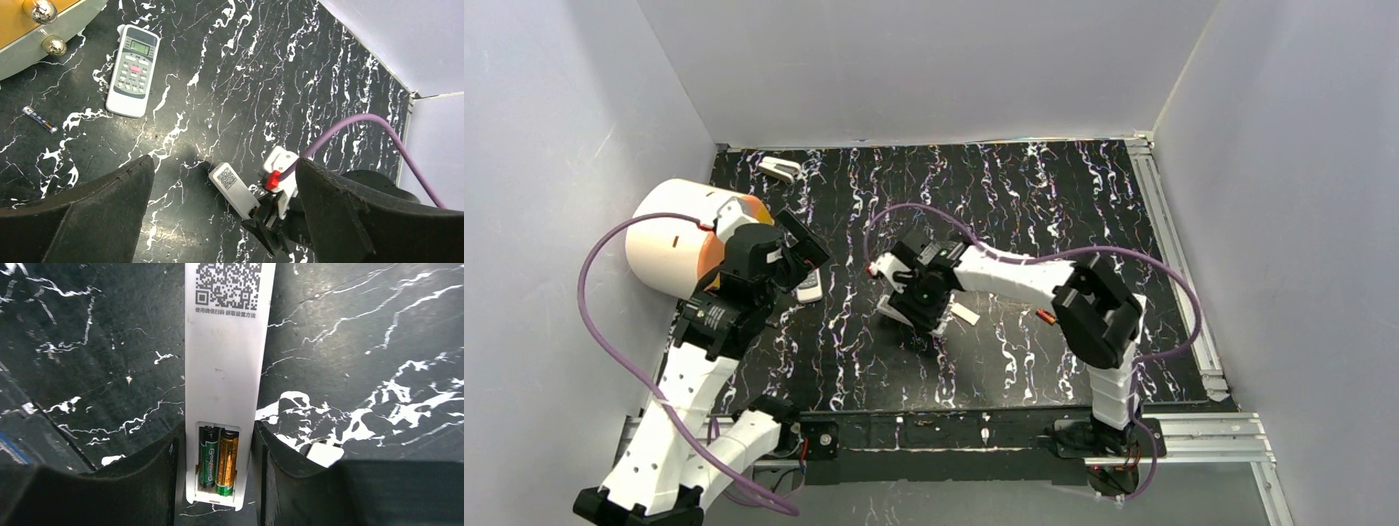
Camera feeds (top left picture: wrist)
Only counting the approach direction, the grey remote at pixel 132,70 is forward of the fingertip plane by 8.3 inches.
Measured sideways from the fingers, the position of the grey remote at pixel 132,70 is 5.4 inches left.
The off-center distance of the loose battery at pixel 40,119 from the gripper centerline is 9.4 inches left.
The approach-axis offset between the TCP and the loose battery at pixel 40,119 is 4.8 inches.
